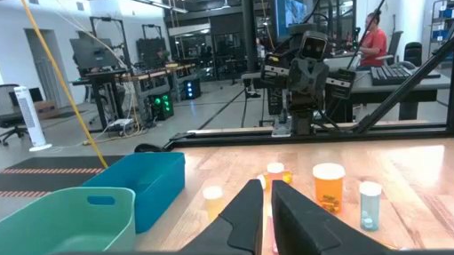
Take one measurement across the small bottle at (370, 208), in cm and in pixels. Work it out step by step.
Actual size ~ 6.5 cm
Endpoints: (370, 182), (370, 230)
Size in the image = 230 - 182 = 48 px
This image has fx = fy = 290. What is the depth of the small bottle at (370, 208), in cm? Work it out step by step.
Distance from the camera = focal length * actual size / size in the image = 290 * 6.5 / 48 = 39.3 cm
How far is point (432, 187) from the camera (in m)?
0.473
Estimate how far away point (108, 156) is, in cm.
343.1
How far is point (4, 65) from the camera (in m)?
5.314
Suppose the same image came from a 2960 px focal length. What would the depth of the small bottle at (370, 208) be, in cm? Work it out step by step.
Distance from the camera = focal length * actual size / size in the image = 2960 * 6.5 / 48 = 400.8 cm
